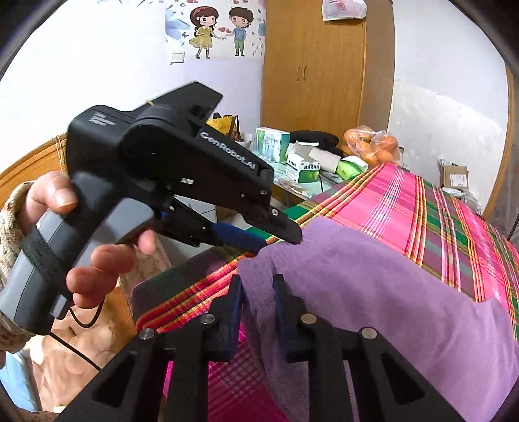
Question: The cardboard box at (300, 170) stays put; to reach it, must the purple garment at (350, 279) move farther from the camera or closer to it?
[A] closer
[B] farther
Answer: B

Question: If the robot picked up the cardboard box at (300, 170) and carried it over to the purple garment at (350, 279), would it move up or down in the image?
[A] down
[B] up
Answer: A

